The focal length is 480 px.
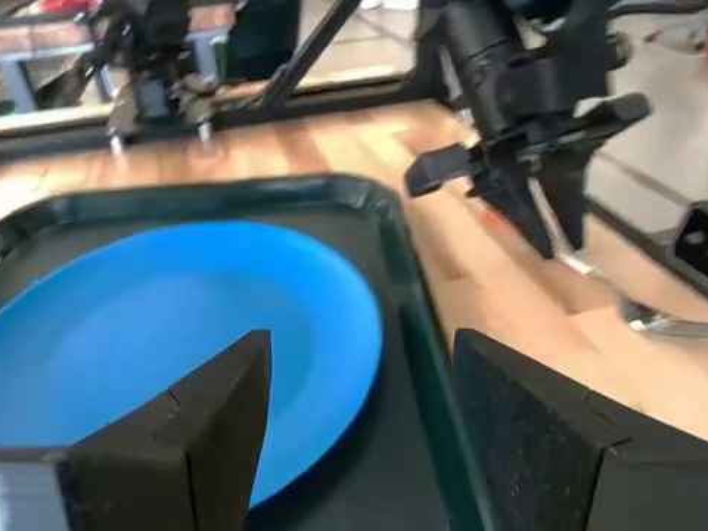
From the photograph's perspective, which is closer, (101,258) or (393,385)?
(393,385)

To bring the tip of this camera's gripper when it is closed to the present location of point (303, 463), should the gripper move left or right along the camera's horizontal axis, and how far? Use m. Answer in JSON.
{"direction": "left", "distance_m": 0.027}

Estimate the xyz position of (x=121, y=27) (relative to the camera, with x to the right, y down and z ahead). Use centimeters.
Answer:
(-26.2, -26.9, 52.3)

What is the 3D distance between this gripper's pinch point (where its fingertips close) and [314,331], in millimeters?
198

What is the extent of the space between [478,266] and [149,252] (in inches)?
9.92

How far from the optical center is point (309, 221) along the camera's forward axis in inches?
16.43

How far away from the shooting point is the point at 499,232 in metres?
0.395

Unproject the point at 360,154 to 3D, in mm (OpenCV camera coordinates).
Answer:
(7, -123, 533)

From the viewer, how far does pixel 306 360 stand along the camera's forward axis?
285 mm

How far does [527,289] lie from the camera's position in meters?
0.337

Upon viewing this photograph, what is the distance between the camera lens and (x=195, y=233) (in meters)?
0.378

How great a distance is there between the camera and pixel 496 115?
35.1cm

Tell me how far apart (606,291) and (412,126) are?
33.6 cm

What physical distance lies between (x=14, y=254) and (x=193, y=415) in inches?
16.74

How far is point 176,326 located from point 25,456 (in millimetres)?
294

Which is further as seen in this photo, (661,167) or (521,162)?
(661,167)

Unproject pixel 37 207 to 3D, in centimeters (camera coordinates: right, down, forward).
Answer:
(-29.1, -5.4, 42.1)

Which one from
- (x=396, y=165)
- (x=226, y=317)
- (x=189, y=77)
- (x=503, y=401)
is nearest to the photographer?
(x=503, y=401)

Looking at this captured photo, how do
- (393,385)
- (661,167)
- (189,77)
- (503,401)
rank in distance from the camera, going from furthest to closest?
(661,167) → (189,77) → (393,385) → (503,401)

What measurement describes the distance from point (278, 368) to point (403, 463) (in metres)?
0.091

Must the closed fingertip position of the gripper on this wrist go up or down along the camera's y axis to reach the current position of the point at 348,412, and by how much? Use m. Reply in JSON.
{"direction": "down", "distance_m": 0.054}

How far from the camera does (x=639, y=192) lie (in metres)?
2.046

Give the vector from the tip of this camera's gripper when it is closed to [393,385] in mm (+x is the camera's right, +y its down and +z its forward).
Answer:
(18, 48, 163)

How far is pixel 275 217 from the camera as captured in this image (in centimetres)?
42.6

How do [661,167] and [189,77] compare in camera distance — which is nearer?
[189,77]

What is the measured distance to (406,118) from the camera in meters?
0.617

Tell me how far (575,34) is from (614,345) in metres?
0.192
